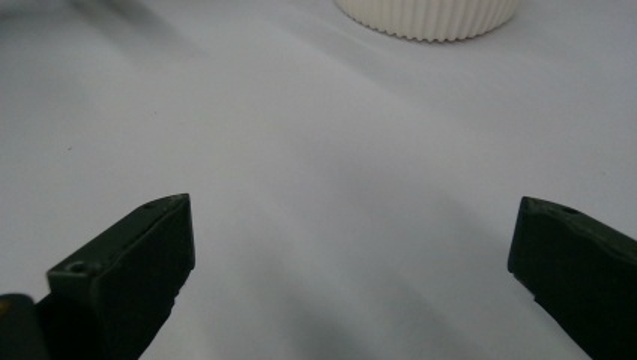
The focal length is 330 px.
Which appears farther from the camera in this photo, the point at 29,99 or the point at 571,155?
the point at 29,99

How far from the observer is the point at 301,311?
12.8 cm

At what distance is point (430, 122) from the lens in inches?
7.13

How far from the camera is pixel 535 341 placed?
114 millimetres

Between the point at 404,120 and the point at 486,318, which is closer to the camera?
the point at 486,318

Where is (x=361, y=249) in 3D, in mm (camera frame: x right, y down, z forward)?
(19, 30, 140)

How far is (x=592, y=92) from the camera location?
18.4 centimetres

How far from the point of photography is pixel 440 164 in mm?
163

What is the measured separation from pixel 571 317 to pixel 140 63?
0.282 meters

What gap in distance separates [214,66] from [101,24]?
142mm

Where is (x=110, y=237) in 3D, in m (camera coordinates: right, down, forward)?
(-0.042, 0.012, 0.066)

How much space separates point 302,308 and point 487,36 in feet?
0.712

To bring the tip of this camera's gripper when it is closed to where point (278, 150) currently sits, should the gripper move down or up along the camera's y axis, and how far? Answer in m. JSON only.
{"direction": "up", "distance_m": 0.022}

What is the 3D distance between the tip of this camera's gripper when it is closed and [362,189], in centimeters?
4.8

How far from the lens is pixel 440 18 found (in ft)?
0.682

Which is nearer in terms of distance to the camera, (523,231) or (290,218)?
(523,231)

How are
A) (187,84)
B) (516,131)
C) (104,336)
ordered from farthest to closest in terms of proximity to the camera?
1. (187,84)
2. (516,131)
3. (104,336)

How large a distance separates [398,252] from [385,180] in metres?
0.038

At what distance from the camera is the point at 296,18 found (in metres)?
0.262

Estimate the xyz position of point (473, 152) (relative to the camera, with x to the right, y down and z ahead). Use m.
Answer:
(0.080, -0.014, 0.166)

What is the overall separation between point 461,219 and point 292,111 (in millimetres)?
112

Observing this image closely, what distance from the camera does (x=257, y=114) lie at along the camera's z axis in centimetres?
19.8

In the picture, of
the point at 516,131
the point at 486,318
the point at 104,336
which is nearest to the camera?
the point at 104,336

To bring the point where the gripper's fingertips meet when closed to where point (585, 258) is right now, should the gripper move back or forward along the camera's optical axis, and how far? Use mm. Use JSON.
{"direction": "back", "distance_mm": 48}

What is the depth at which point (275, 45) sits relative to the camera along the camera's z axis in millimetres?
241

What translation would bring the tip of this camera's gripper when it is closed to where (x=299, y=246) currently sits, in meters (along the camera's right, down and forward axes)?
(-0.017, 0.023, 0.032)

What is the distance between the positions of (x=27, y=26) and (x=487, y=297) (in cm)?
41.8
